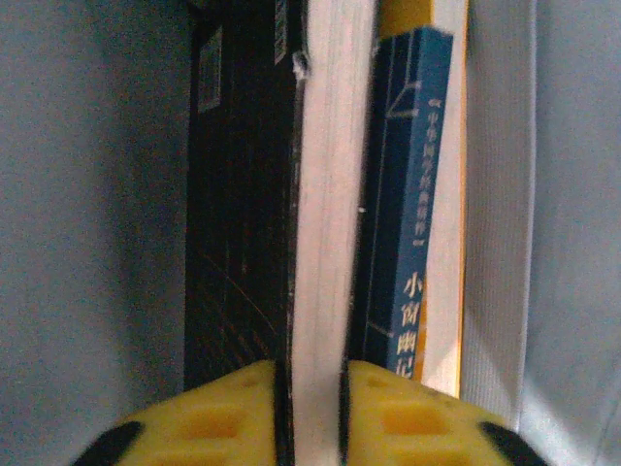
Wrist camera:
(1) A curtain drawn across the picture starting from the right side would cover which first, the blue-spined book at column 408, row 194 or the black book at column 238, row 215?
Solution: the blue-spined book
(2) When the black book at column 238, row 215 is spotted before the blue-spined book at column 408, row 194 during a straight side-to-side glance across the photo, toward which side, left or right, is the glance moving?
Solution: right
